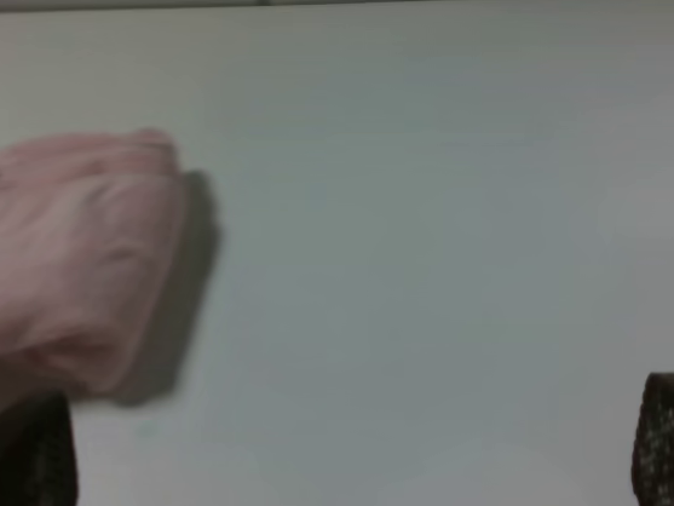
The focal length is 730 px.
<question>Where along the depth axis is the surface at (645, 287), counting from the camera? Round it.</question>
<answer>45 cm</answer>
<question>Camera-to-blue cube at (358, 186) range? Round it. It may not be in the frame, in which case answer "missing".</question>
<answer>missing</answer>
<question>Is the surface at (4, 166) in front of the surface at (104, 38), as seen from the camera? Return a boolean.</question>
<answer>true</answer>
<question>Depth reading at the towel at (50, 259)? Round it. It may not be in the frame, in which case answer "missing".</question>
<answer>40 cm</answer>
